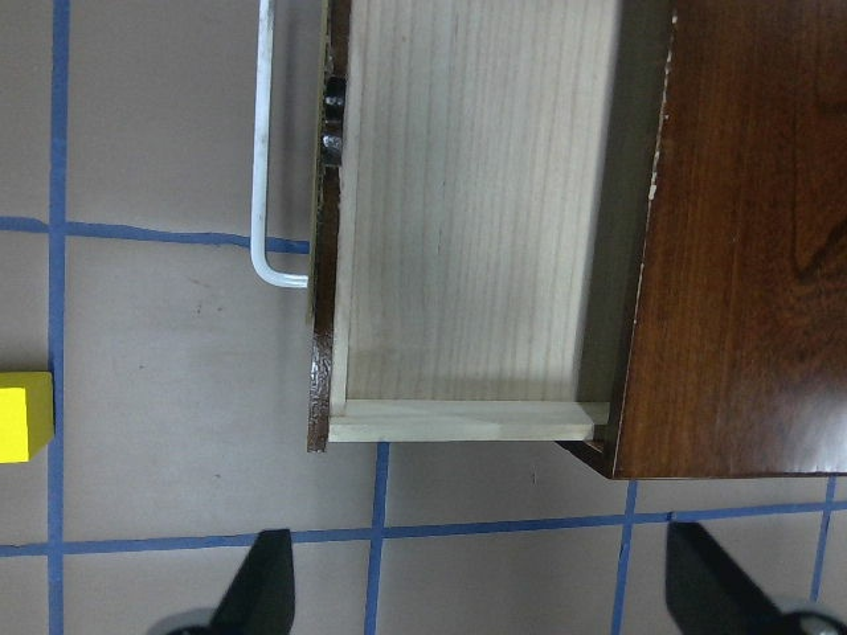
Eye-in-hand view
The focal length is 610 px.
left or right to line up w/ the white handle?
Left
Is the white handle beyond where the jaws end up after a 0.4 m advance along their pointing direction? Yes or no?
No
